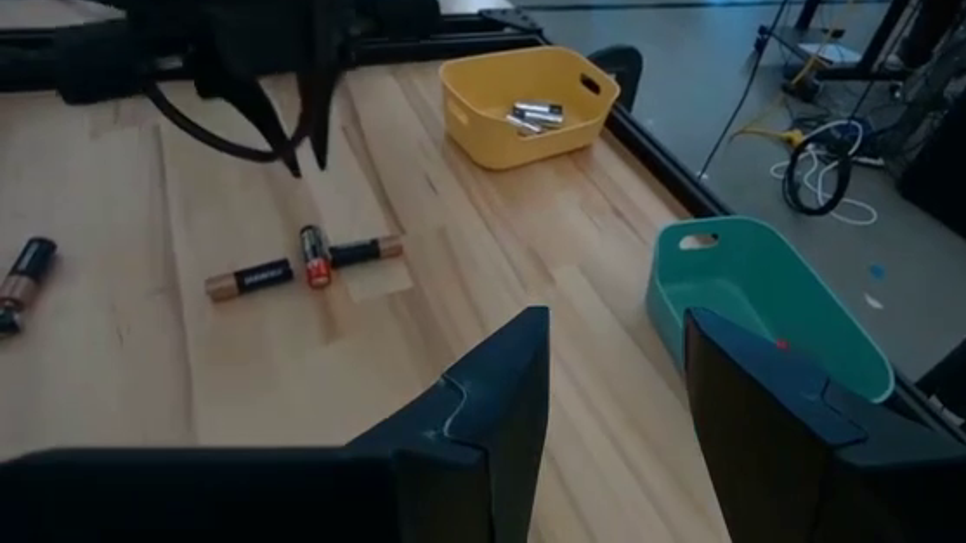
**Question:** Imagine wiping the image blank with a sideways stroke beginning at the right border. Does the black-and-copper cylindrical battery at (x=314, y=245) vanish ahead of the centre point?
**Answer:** no

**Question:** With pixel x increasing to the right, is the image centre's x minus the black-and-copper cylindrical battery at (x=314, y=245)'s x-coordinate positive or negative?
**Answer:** positive

